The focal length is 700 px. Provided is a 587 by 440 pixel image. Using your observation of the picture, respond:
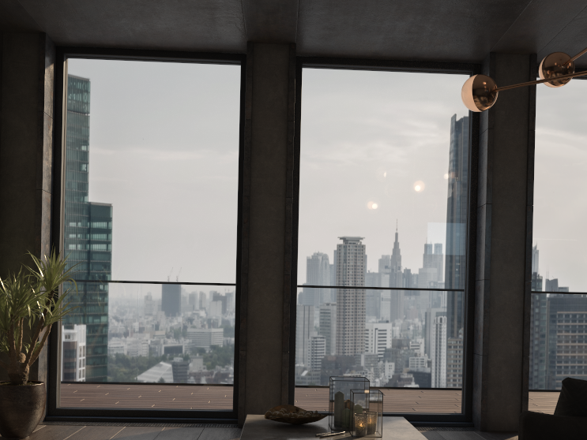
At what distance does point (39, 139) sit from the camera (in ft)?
18.1

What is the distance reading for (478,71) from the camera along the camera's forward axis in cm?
592

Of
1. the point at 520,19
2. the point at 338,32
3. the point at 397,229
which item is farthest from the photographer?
the point at 397,229

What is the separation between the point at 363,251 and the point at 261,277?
908 millimetres

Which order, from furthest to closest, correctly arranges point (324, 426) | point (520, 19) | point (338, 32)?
point (338, 32), point (520, 19), point (324, 426)

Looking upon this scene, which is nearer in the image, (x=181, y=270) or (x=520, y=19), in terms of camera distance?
(x=520, y=19)

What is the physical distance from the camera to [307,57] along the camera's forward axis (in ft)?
19.4

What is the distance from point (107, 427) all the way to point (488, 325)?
3.05 metres

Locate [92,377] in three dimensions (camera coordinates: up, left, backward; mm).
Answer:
(-1274, 1628, -5595)

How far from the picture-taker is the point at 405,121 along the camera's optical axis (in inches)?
232

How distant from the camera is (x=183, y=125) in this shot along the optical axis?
19.2ft

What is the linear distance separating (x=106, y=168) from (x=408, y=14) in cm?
264

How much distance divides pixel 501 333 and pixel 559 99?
6.75ft

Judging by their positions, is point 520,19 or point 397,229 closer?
point 520,19

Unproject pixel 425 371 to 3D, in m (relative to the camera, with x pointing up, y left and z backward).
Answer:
(-1.25, -1.09, -5.65)

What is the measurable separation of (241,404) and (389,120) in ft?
8.60

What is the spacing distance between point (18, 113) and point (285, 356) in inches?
109

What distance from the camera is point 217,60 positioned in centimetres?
589

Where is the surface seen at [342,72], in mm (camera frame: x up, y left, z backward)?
(1201, -407, -5936)

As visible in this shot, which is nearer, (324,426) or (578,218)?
(324,426)

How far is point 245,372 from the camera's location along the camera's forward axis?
533 centimetres

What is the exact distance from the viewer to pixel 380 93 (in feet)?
19.4

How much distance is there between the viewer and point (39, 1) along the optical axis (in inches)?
199
